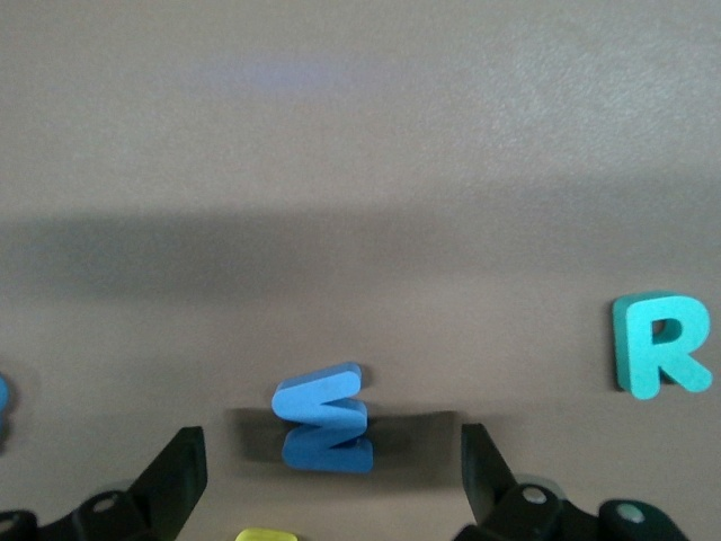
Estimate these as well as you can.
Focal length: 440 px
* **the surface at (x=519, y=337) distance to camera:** 5.8 inches
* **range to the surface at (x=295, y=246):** 5.7 inches
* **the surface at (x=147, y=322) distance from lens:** 6.0 inches
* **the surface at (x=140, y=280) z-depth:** 5.9 inches
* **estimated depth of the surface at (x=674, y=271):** 5.5 inches
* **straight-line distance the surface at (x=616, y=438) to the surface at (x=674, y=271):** 2.4 inches
